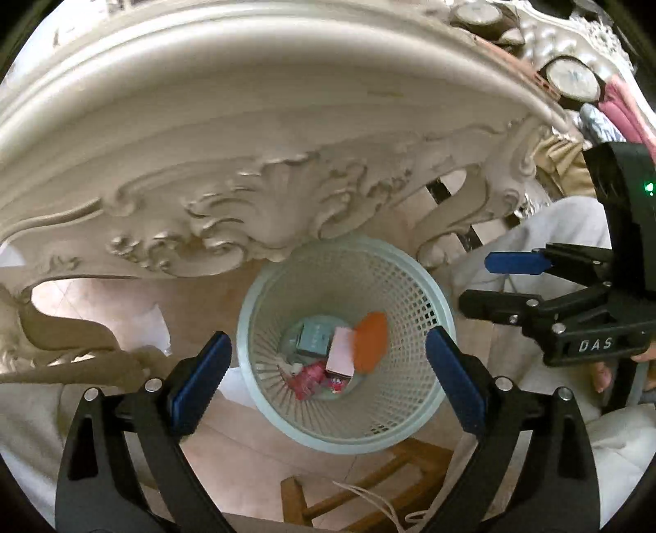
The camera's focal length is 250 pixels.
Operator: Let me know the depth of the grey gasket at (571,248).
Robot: I can't see the grey gasket here.
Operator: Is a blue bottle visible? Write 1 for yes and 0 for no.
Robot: 0
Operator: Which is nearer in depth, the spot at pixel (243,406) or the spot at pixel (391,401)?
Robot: the spot at pixel (391,401)
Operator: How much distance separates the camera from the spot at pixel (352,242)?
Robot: 30.6 cm
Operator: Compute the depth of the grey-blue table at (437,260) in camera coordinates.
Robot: I can't spot any grey-blue table.
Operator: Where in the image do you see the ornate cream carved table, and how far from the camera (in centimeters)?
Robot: (246,164), 11.4 cm
